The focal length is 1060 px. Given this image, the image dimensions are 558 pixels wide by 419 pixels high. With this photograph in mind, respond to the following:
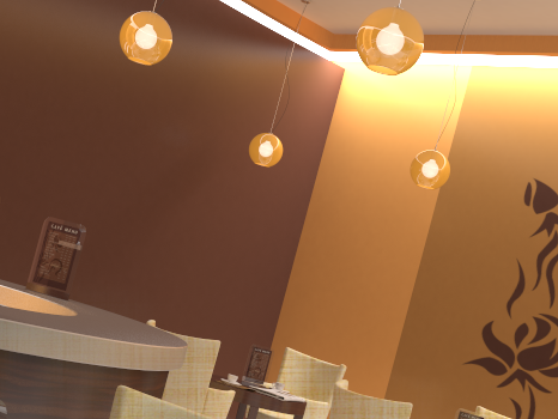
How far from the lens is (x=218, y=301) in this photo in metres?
9.91

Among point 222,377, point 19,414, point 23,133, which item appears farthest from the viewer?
point 222,377

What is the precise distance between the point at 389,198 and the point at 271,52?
175 cm

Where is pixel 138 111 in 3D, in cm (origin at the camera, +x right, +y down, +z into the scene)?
(-117, -81, 886)

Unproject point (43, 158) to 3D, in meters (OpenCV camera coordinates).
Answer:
(-1.79, -0.39, 8.08)

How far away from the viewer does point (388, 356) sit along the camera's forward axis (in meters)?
9.48

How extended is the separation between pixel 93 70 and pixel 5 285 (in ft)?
10.5

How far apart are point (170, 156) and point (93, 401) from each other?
549 cm

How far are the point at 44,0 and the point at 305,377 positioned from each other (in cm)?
386

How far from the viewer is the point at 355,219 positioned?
1015 cm

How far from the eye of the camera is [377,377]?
9503 millimetres

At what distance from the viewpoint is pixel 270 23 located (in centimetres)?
1005

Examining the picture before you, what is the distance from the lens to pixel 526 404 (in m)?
8.45

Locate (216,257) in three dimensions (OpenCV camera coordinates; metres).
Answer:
(-0.58, 0.45, 9.81)

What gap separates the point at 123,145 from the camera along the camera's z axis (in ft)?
28.8

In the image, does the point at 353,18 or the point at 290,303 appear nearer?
the point at 353,18

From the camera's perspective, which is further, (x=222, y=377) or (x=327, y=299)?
(x=327, y=299)

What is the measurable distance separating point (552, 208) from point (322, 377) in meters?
2.40

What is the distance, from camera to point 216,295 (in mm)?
9872

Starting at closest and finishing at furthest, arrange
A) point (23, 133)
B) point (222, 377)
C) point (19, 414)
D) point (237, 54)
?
1. point (19, 414)
2. point (23, 133)
3. point (222, 377)
4. point (237, 54)

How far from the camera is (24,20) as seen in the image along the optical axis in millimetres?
7646

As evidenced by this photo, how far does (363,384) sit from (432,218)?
5.34 ft

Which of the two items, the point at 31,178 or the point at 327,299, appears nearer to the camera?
the point at 31,178
